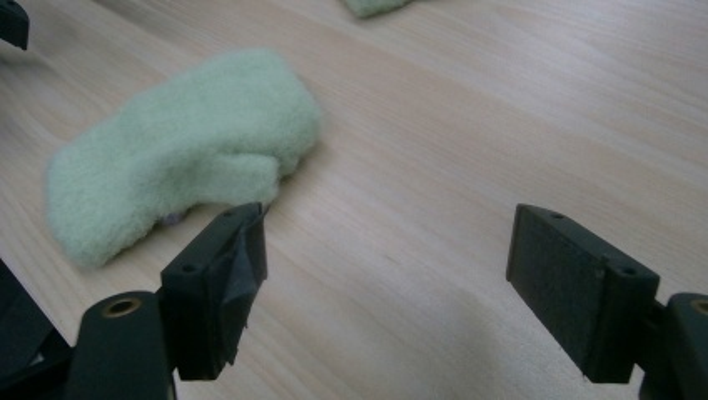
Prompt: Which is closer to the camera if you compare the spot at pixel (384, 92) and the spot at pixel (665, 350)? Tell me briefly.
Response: Closer: the spot at pixel (665, 350)

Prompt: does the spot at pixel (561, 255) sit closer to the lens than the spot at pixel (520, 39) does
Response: yes

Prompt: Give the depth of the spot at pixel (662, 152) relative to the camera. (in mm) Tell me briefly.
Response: 151 millimeters from the camera.

